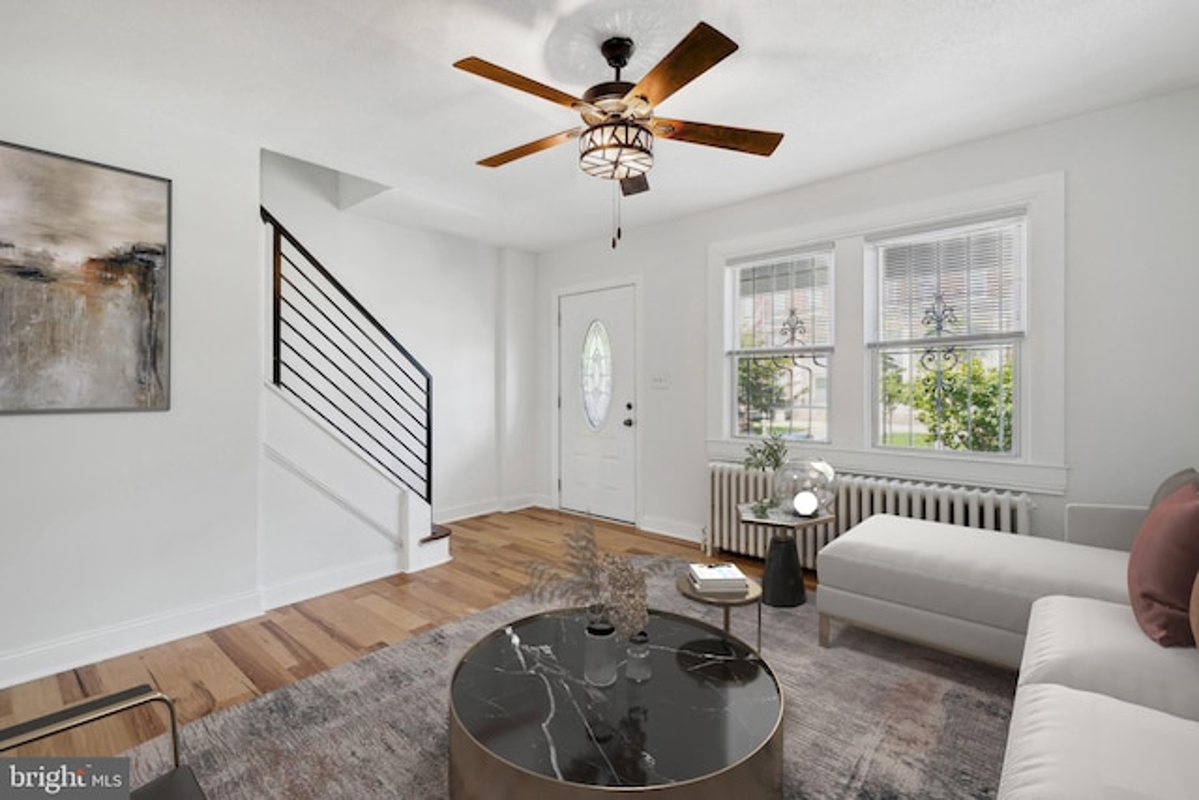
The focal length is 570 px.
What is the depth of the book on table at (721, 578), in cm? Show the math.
Edge pixels: (689, 578), (747, 578)
Physical size ≈ 22.7 cm
Size in the image = 747 − 689 = 58 px
Depth = focal length × physical size / size in the image = 570 × 22.7 / 58 = 223.1 cm
